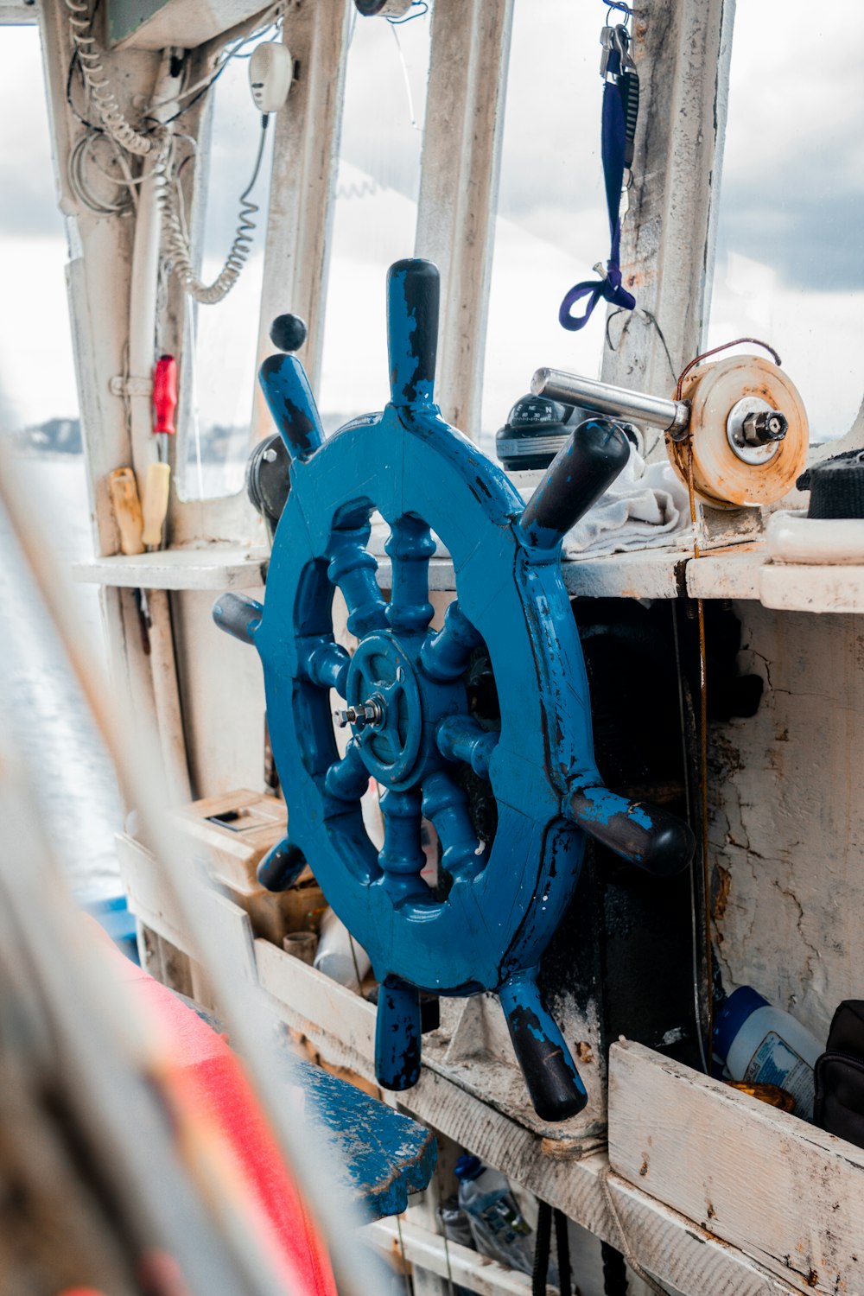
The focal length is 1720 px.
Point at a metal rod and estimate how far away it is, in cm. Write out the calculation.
Location: (613, 399)
Edge pixels: (531, 378), (688, 420)
Size in the image = sqrt((688 - 531)^2 + (420 - 378)^2) = 163 px
Real size ≈ 15.0 cm
Distance = focal length * real size / size in the image = 1720 * 15.0 / 163 = 158.3 cm
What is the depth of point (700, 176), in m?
1.934
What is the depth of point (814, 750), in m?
1.789
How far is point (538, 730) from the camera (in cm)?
163.9
